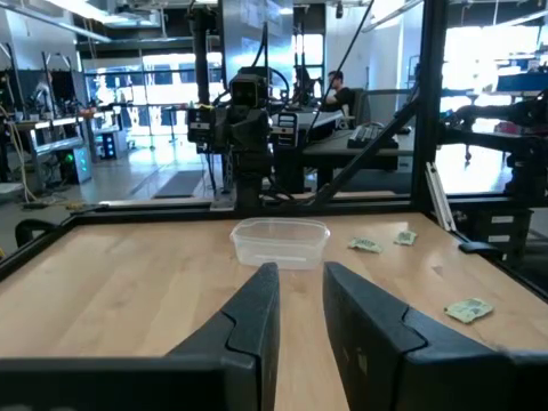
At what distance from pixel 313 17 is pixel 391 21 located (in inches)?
38.19

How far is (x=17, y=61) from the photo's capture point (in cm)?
447.5

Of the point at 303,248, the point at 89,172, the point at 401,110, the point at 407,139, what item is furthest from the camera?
the point at 89,172

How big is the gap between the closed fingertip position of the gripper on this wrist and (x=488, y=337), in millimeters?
368

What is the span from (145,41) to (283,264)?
5137 millimetres

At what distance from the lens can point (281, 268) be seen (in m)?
0.548

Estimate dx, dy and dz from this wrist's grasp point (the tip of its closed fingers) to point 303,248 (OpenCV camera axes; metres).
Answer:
(0.038, 0.046, 0.469)

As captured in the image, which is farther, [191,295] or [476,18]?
[476,18]

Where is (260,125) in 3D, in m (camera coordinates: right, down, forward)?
(-0.021, -0.128, 0.588)

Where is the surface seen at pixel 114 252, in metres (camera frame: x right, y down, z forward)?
(-0.272, 0.081, 0.620)

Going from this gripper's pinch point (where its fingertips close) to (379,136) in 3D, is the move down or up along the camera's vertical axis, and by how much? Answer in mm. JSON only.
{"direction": "up", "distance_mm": 159}

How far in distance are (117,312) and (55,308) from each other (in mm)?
83

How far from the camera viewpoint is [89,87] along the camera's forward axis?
16.124 feet

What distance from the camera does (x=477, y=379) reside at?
0.136 ft

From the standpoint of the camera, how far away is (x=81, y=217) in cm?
75.5

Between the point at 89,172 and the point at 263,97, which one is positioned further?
the point at 89,172

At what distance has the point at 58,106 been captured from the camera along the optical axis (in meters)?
4.687

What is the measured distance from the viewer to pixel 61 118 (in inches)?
184.59

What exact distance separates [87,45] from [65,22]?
34.8 centimetres

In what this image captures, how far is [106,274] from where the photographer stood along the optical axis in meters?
0.541

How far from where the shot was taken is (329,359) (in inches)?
14.18

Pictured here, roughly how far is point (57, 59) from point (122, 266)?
537.7cm

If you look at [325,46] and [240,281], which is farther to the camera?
[325,46]

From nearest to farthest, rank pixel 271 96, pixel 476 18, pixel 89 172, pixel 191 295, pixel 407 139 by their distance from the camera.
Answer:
pixel 191 295 → pixel 271 96 → pixel 407 139 → pixel 476 18 → pixel 89 172

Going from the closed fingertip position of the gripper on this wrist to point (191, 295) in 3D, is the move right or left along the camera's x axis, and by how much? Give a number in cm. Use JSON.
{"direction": "left", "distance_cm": 11.6}

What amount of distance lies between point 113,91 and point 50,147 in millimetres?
1105

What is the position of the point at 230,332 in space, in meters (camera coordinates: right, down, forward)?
(-0.008, 0.023, 0.065)
